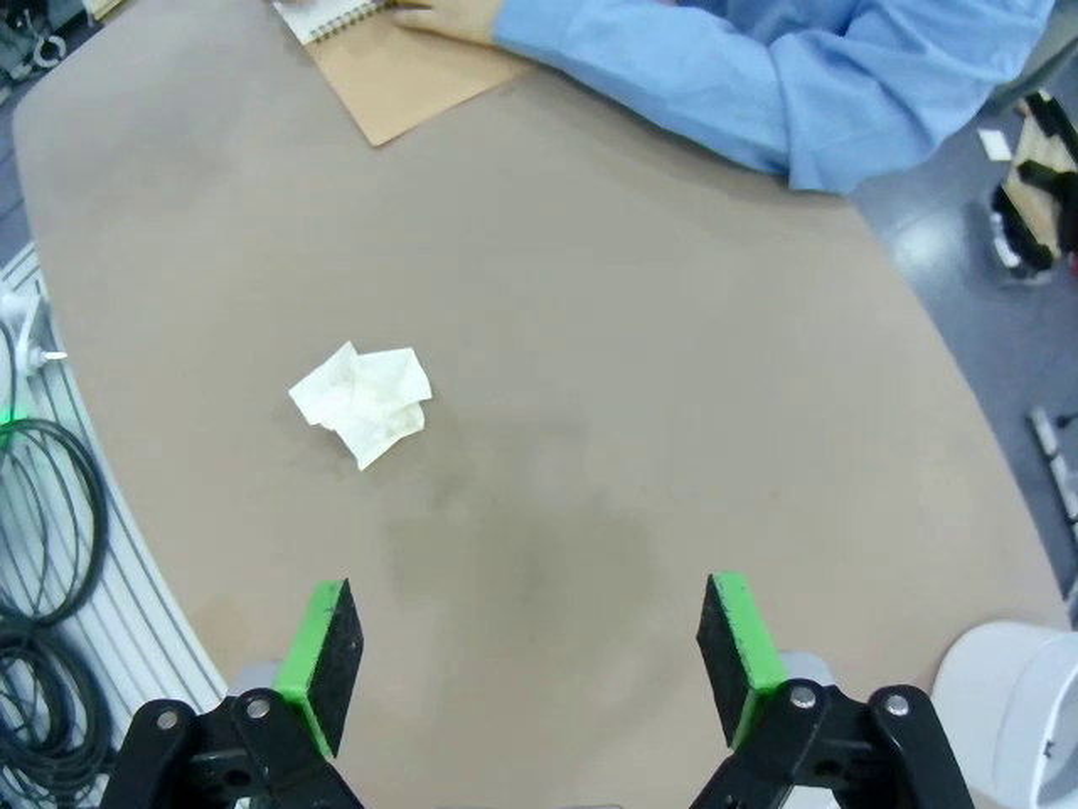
[request] Find the true width of the crumpled paper. Answer in centimetres. Format: JSON
[reply] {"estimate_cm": 7.1}
[request] Where along the depth axis is the crumpled paper, counting from the camera, in centimetres? Format: JSON
[reply] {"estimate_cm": 36.9}
